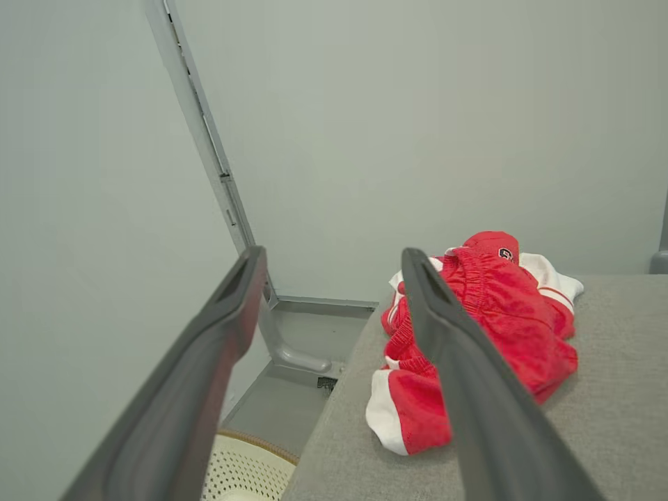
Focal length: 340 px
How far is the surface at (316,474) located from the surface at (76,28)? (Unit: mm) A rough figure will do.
around 614 mm

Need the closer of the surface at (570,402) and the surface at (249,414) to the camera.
the surface at (570,402)

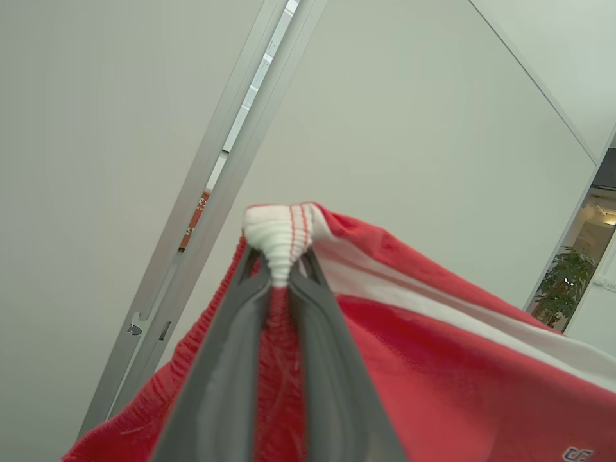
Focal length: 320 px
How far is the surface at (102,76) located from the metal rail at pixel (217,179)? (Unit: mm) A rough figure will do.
around 204 mm

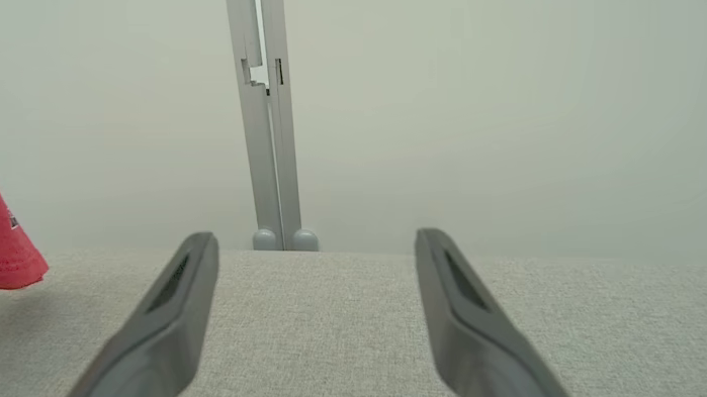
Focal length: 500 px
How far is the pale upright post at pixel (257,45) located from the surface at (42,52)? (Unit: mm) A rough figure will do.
around 345 mm

